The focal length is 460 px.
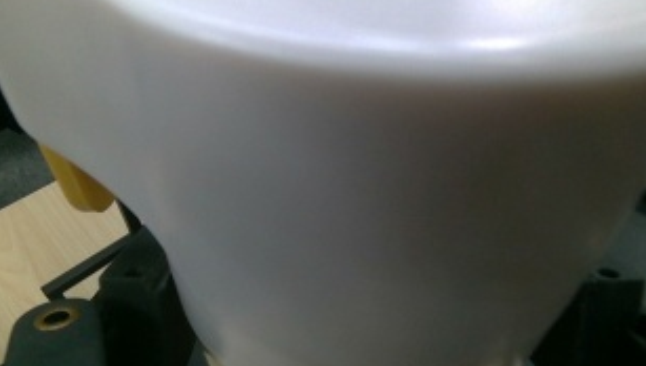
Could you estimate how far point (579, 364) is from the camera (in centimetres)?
7.7

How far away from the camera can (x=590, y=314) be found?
0.075 metres

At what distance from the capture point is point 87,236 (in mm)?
521

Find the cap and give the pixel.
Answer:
(367, 144)

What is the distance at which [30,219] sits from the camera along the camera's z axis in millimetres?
532

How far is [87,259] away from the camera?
0.484 metres

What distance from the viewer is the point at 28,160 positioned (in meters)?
1.322

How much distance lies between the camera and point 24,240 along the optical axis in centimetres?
51.1
